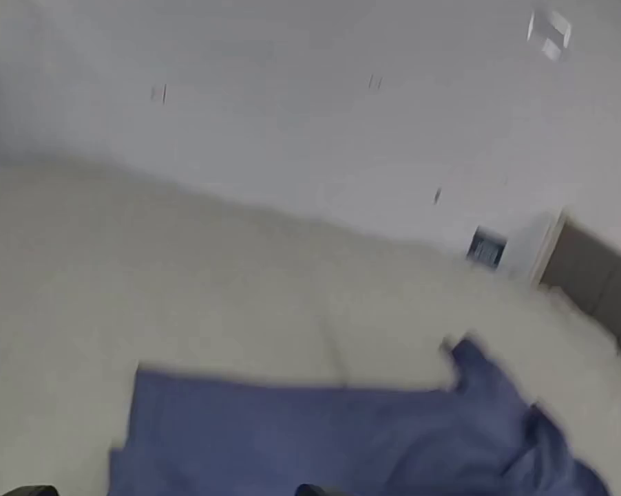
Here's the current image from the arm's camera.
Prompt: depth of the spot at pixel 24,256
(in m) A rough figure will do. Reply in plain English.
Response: 0.46 m or so.

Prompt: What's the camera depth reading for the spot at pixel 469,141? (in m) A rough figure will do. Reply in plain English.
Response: Roughly 1.37 m.

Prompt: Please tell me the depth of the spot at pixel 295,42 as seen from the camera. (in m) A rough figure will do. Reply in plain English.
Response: Approximately 1.13 m.

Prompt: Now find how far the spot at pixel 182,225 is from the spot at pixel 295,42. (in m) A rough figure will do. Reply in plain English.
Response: My estimate is 0.73 m.

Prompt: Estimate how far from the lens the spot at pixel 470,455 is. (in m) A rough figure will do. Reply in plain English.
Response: Somewhere near 0.41 m.

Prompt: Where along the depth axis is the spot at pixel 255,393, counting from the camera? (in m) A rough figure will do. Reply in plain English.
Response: I'd say 0.38 m.

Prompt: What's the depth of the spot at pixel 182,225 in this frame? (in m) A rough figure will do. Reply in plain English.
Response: Depth: 0.77 m.

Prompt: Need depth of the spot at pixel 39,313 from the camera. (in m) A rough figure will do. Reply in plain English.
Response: I'd estimate 0.36 m.

